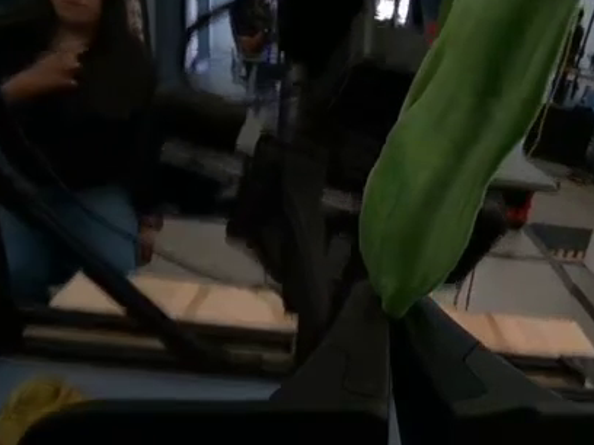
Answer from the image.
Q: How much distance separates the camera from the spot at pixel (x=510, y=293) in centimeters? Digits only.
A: 233.5
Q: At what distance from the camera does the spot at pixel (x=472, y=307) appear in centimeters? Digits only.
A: 219.7
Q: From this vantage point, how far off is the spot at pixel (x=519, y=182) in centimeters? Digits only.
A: 84.9
